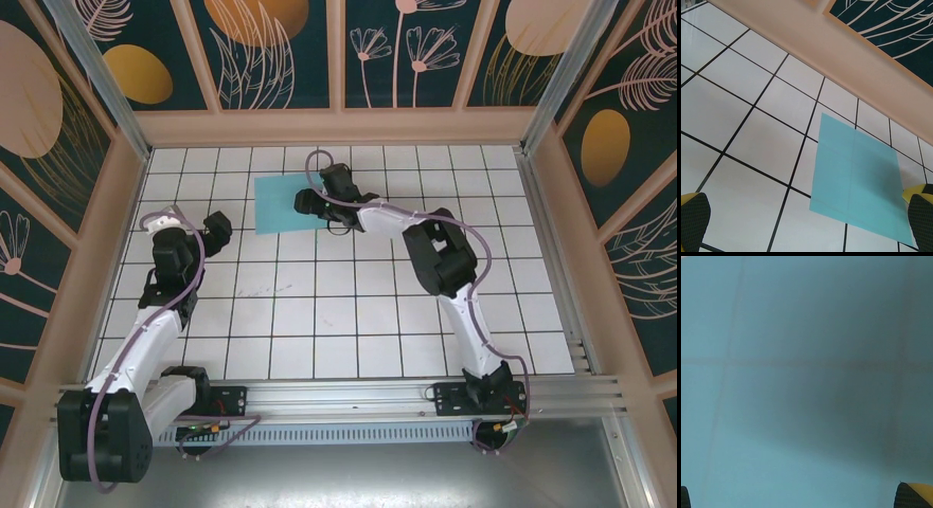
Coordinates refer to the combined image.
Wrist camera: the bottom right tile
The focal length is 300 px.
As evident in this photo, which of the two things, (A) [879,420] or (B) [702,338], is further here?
(B) [702,338]

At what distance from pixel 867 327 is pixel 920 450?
2.18 inches

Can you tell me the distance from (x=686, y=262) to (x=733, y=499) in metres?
0.169

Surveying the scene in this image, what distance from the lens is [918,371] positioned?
11.9 cm

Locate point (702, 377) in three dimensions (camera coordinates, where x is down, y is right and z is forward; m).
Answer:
(-0.003, -0.065, 0.183)

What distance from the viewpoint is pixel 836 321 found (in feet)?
0.466

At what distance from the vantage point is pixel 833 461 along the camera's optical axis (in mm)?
129

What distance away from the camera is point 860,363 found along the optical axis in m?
0.132

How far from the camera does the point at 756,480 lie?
5.83 inches

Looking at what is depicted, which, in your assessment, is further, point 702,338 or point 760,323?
point 702,338

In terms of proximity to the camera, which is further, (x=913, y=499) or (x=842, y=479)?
(x=842, y=479)

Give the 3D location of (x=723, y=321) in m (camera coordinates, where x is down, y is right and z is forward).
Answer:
(-0.037, -0.051, 0.183)

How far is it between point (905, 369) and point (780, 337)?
0.218 feet

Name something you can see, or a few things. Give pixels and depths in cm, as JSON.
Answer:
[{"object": "paper", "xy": [809, 378], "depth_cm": 14.4}]

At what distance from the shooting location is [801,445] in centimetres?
13.9

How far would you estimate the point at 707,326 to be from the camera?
0.625ft

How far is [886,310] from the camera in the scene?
0.131 metres

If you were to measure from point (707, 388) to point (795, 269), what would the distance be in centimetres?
8.5
